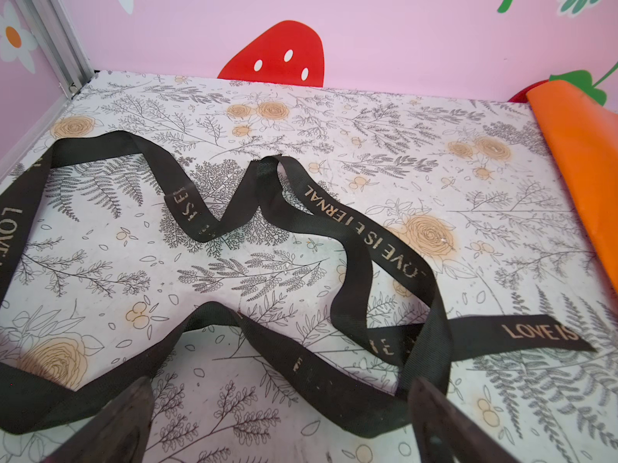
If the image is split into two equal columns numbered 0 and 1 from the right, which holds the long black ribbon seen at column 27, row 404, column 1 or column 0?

Column 1

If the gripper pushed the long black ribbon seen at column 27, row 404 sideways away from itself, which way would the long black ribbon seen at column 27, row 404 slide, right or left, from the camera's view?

Left

